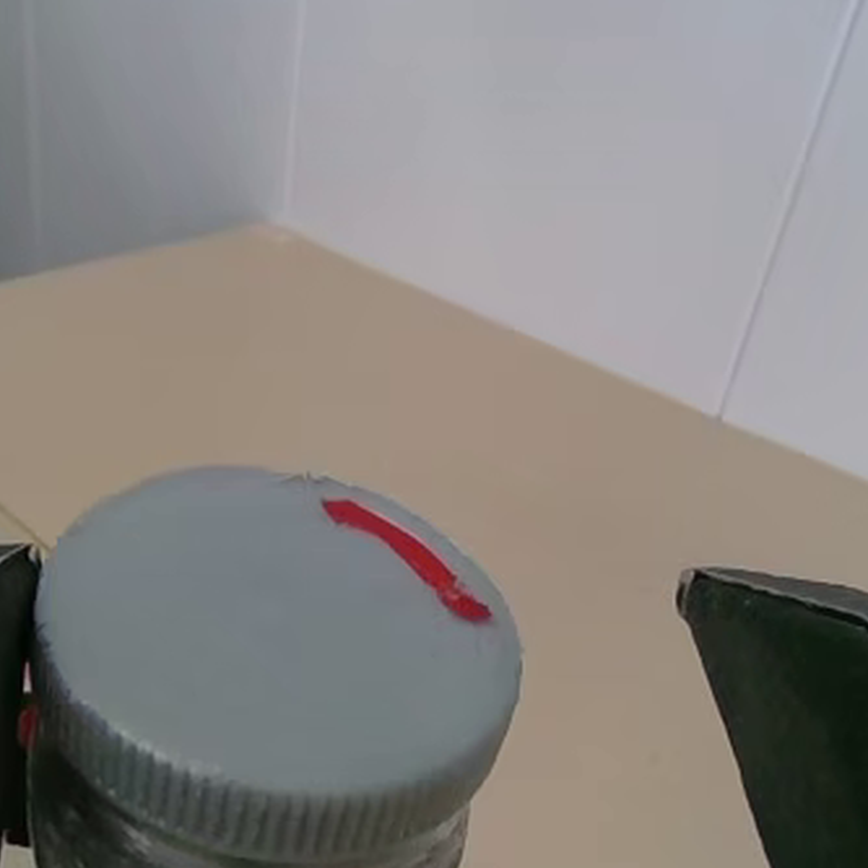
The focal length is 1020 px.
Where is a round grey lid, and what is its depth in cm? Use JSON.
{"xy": [281, 666], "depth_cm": 8.0}
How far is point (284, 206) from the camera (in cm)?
87.0
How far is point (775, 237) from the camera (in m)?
0.616
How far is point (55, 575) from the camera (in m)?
0.086
